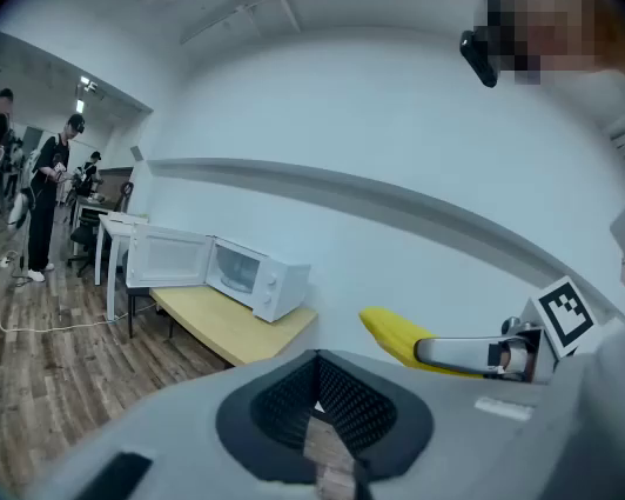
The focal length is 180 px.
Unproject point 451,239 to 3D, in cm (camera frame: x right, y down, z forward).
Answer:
(74.4, -7.0, 81.2)

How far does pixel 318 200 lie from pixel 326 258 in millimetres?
350

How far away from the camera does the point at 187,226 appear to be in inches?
55.37

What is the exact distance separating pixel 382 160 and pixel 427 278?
643 mm

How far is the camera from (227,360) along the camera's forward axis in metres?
0.43

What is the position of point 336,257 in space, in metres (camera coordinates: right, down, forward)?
(0.136, 0.039, 0.991)

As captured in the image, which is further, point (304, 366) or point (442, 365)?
point (442, 365)

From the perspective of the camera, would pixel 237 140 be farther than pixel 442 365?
Yes

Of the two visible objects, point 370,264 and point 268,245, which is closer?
point 370,264

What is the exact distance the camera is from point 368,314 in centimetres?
20.8

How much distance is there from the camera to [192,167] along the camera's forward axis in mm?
1488

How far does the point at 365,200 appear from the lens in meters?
0.97

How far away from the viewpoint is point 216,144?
118.6cm

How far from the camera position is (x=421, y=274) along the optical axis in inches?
33.26

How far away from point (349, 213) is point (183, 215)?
1480mm

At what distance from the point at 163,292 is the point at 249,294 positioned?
0.37 meters

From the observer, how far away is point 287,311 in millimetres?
780

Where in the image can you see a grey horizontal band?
(403, 204)
